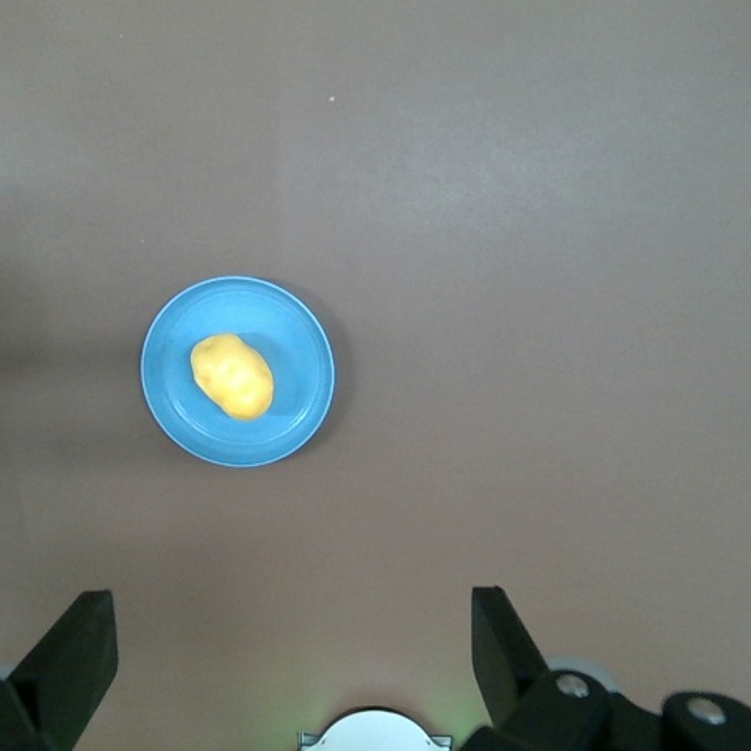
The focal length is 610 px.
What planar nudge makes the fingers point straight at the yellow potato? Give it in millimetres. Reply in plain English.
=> You point straight at the yellow potato after moving 80 millimeters to the left and 14 millimeters up.
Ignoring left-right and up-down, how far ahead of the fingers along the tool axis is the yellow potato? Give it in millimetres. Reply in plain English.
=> The axial distance from the jaws to the yellow potato is 412 millimeters.
